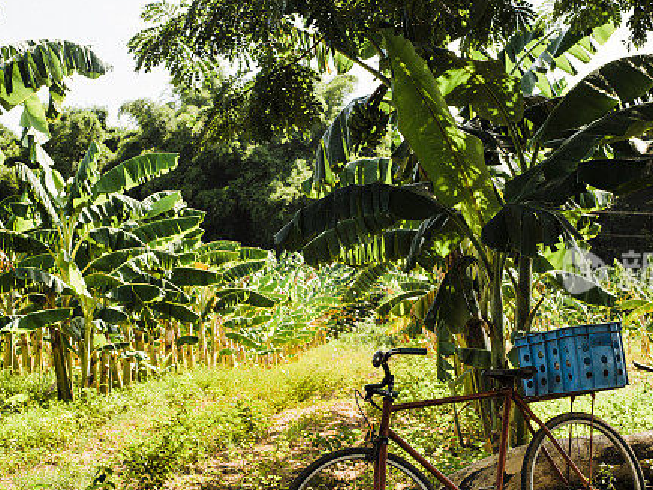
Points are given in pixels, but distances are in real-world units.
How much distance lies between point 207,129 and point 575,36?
3573 mm

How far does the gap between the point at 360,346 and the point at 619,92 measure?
14128 millimetres

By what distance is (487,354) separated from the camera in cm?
594

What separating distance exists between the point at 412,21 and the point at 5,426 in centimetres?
618

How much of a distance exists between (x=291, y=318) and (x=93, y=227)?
21.5ft

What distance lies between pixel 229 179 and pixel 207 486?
2602cm

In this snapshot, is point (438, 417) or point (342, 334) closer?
point (438, 417)

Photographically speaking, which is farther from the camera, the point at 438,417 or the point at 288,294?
the point at 288,294

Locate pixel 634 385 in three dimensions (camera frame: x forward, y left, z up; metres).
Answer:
(11.23, -4.17, -1.92)

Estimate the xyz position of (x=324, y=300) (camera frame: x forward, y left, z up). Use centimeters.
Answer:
(1844, 6, -125)

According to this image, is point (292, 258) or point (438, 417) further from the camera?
point (292, 258)

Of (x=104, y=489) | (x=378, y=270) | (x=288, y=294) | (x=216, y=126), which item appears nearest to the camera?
(x=104, y=489)

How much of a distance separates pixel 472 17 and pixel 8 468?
222 inches

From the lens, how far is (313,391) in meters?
11.9

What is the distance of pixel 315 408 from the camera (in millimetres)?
10591

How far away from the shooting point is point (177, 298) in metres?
12.2

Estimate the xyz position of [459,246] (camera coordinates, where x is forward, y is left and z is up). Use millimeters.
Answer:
(7013, -1122, -16)

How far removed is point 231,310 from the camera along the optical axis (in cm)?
1614

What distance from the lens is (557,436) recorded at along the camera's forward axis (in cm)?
484

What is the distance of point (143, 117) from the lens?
105ft

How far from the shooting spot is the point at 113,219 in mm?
12416

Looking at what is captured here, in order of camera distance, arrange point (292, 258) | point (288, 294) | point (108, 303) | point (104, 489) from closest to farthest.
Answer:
point (104, 489)
point (108, 303)
point (288, 294)
point (292, 258)

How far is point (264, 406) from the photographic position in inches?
408
